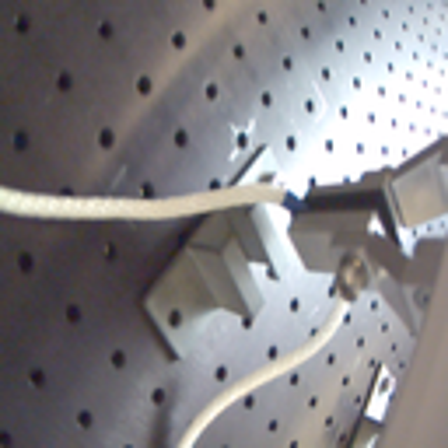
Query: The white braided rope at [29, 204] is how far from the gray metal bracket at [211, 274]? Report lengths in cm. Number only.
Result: 7.9
